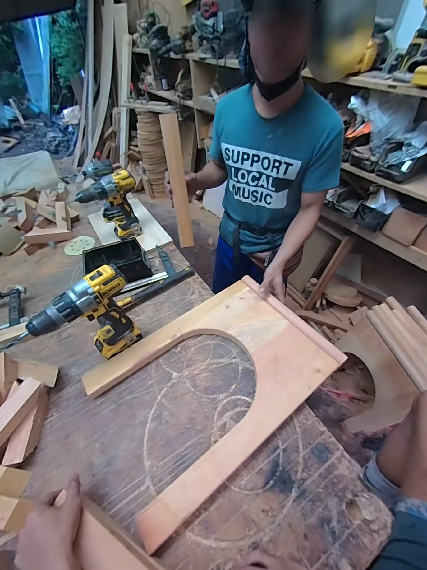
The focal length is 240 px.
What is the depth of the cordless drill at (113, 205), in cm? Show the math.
Edge pixels: (120, 169), (120, 239)
True span ≈ 26.7 cm
Apparent span = 239 - 169 = 70 px
Distance from the camera = focal length · true span / apparent span = 240 · 26.7 / 70 = 91.5 cm
